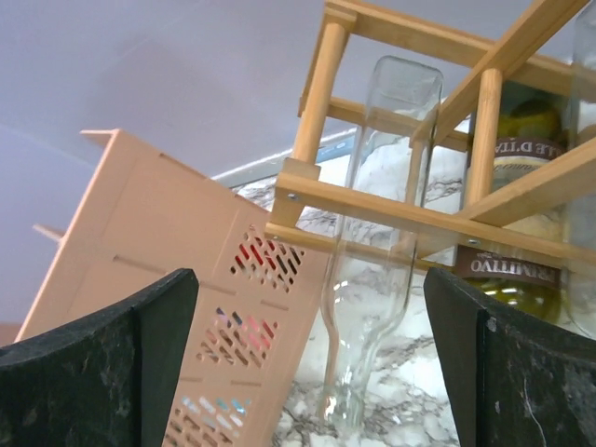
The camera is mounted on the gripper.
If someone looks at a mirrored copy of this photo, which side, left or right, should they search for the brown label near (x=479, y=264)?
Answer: Left
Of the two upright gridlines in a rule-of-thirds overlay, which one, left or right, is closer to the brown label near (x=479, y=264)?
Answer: Right
